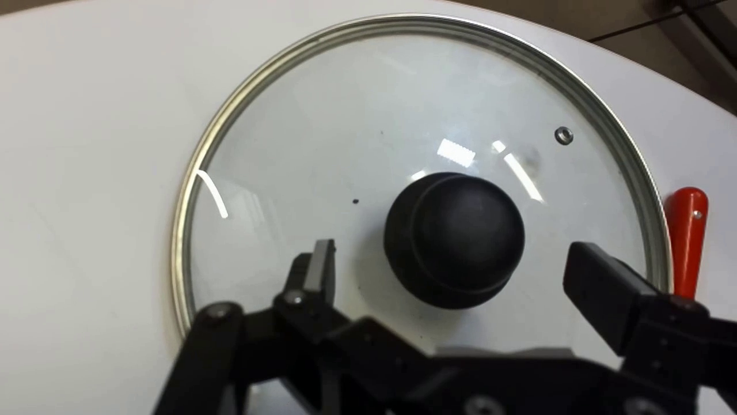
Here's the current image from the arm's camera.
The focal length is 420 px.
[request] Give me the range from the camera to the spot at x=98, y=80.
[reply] 21.9 centimeters.
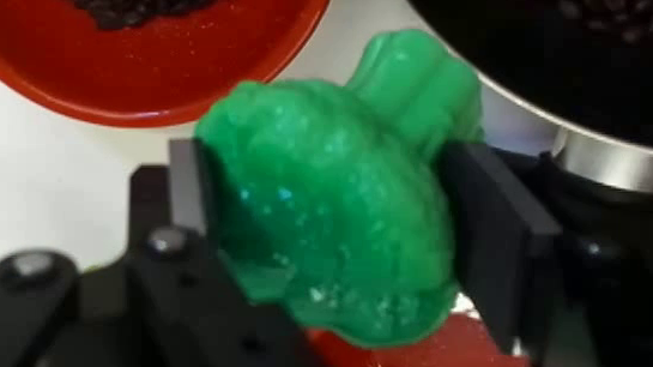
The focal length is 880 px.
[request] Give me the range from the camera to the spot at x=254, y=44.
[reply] 32.2 centimeters.
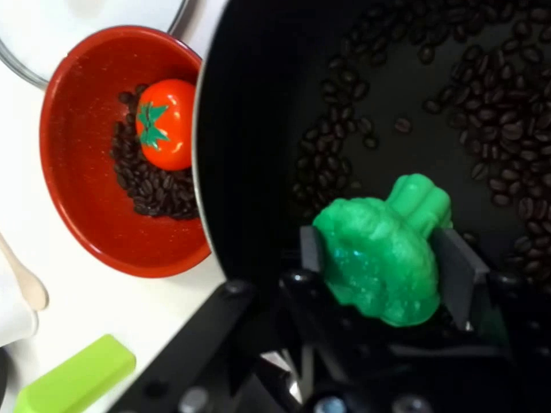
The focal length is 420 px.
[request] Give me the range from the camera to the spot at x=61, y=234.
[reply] 40.3 centimeters.
